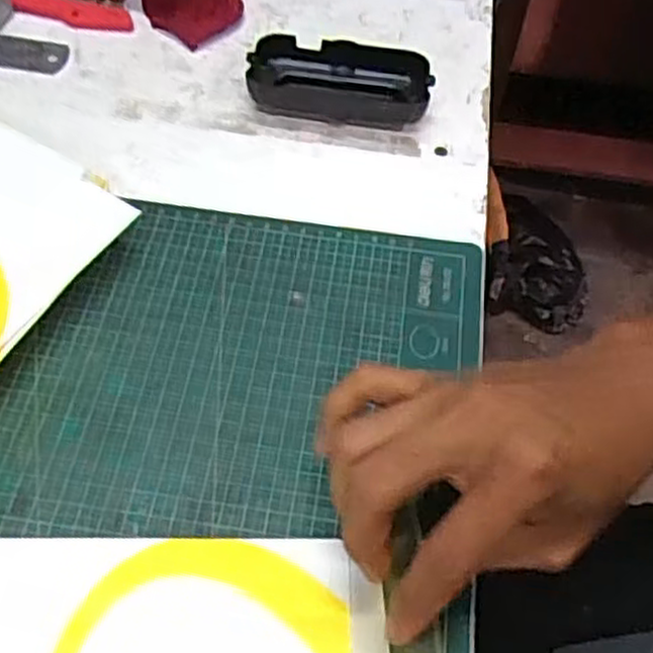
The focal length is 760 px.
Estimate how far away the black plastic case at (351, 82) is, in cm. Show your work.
Edges: (245, 72), (430, 91)
Real size ≈ 11.8 cm
Size in pixels = sqrt((430 - 245)^2 + (91 - 72)^2) = 186 px
Depth = focal length * real size / size in pixels = 760 * 11.8 / 186 = 48.2 cm
